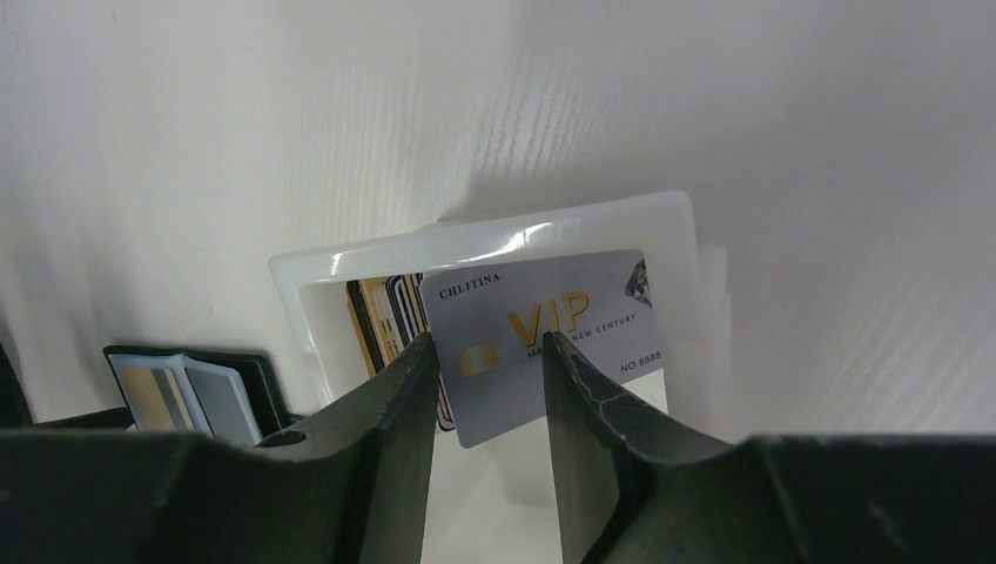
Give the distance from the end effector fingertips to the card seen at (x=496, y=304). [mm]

roughly 11 mm

